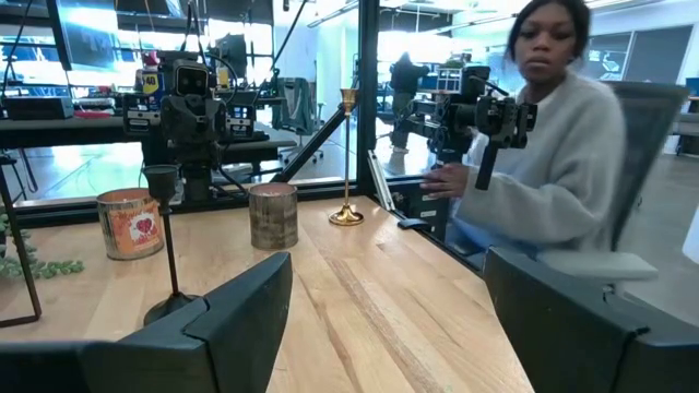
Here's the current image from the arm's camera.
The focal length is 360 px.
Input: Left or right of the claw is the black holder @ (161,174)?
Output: Left.
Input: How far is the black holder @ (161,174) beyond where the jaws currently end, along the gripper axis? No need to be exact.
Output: Roughly 9 inches.
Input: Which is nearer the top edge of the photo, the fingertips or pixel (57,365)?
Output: The fingertips.
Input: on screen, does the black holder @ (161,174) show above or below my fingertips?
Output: Above.
